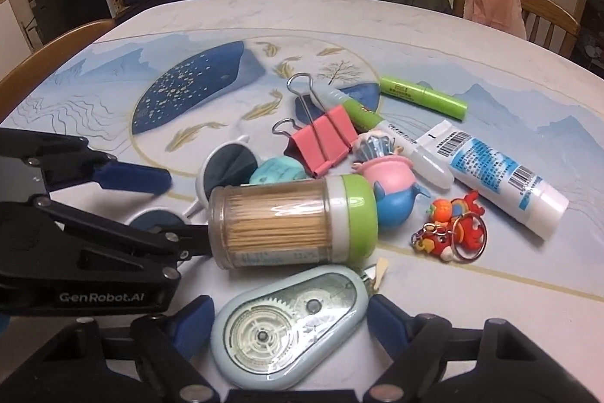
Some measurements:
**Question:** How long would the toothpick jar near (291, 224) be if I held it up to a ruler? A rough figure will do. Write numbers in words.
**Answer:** eight centimetres

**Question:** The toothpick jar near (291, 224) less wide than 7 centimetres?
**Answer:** yes

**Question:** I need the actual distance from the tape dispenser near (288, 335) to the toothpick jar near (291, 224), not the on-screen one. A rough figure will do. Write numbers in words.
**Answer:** five centimetres

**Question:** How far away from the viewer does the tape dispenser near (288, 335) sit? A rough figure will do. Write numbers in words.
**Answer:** fifteen centimetres

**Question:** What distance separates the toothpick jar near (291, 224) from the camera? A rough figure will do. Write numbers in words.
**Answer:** fifteen centimetres

